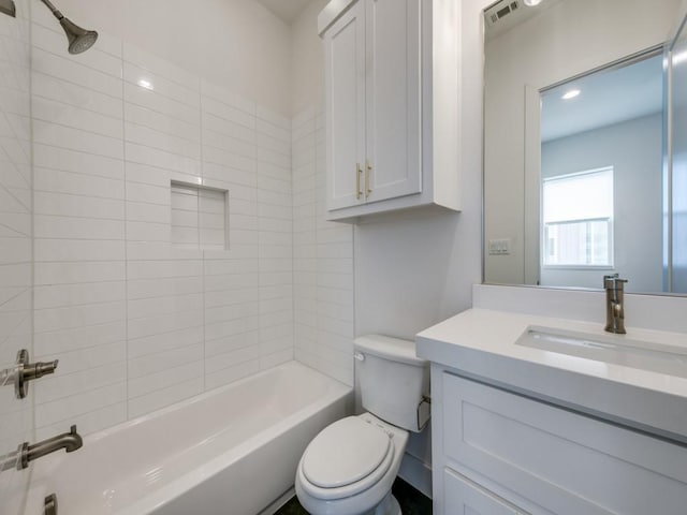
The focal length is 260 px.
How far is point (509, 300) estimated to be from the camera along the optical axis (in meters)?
1.09

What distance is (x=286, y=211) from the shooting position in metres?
2.12

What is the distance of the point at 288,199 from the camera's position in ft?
7.00

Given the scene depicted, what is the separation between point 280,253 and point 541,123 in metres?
1.74

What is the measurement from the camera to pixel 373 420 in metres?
1.31

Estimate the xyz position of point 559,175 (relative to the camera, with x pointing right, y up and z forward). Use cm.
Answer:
(85, 32, 103)

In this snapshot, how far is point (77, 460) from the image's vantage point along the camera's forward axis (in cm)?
120

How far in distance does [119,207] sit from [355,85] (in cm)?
136

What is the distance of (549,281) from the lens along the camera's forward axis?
103cm

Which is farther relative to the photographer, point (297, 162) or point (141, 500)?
point (297, 162)

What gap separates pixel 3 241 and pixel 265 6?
7.32ft

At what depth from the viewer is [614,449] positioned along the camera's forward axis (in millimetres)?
526

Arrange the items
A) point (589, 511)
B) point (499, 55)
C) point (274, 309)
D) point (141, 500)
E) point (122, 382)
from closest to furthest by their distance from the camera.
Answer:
point (589, 511) < point (141, 500) < point (499, 55) < point (122, 382) < point (274, 309)

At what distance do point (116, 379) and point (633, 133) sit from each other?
2.46 m

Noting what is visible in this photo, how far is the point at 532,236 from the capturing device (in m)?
1.10

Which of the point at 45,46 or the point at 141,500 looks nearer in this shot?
the point at 141,500

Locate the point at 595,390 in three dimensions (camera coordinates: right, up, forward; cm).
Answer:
(50, -26, 52)

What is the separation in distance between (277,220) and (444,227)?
50.6 inches

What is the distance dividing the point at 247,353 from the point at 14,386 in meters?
1.17

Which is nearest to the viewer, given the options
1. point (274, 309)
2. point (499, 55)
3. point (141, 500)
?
point (141, 500)

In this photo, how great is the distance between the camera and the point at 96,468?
1246 millimetres

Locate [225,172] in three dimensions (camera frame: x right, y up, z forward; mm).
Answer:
(-798, 579, 1776)

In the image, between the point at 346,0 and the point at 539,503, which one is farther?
the point at 346,0
